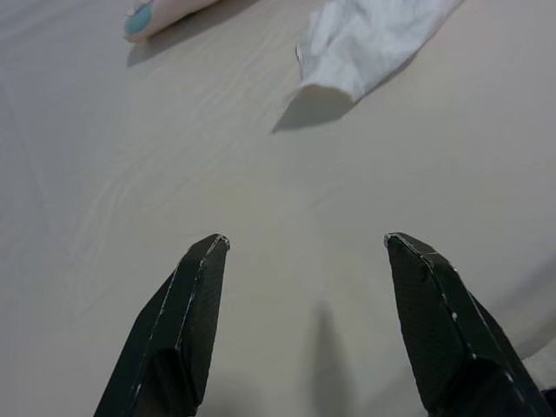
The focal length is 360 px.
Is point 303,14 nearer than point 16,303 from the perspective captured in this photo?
No

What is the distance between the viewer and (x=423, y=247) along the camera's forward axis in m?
0.094

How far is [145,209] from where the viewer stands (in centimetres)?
22.9

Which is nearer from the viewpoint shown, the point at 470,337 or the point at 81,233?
the point at 470,337

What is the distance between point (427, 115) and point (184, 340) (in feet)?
0.599

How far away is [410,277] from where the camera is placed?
0.301 feet

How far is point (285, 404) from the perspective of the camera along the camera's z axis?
15.2cm

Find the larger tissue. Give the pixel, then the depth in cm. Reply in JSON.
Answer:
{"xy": [370, 39], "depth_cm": 22.3}

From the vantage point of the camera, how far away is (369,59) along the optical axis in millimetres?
216

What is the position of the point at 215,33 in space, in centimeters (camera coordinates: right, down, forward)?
(-5.9, -14.9, 30.5)

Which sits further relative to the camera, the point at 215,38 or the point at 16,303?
the point at 215,38

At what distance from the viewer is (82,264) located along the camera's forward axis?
223mm

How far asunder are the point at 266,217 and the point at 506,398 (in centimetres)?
14.8

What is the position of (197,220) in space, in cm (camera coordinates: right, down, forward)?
(-5.1, 0.7, 21.2)

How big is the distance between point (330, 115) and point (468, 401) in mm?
178

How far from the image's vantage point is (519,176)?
171 millimetres

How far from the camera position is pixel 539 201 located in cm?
16.4

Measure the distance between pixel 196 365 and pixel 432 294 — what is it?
2.11 inches
